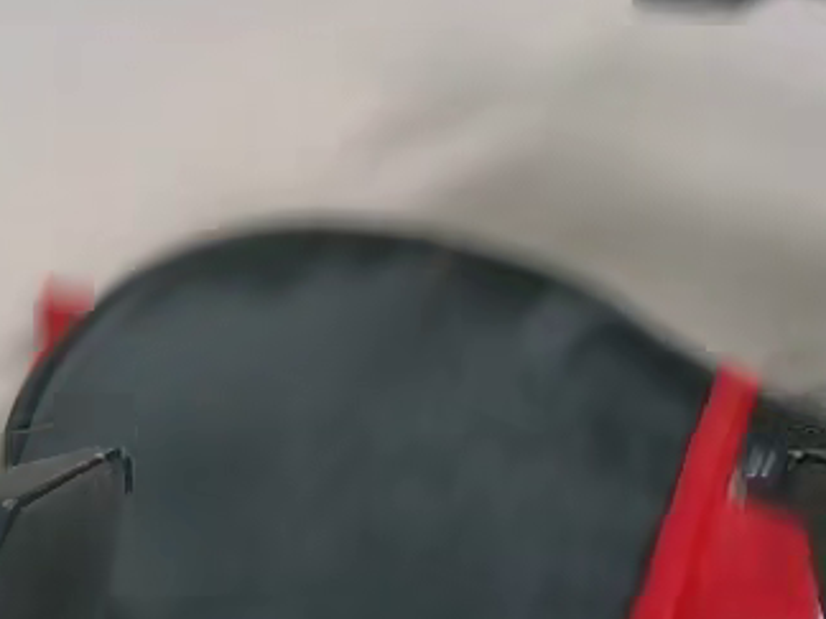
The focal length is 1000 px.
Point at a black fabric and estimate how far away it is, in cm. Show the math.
Position in the image: (406, 444)
Edge pixels: (31, 380), (635, 589)
Size in pixels = √((635 - 31)² + (589 - 380)²) = 639 px
Physical size ≈ 15.8 cm
Depth = focal length · physical size / size in pixels = 1000 · 15.8 / 639 = 24.7 cm
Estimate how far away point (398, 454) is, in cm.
24.9
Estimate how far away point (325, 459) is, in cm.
24.5
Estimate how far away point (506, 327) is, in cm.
29.3
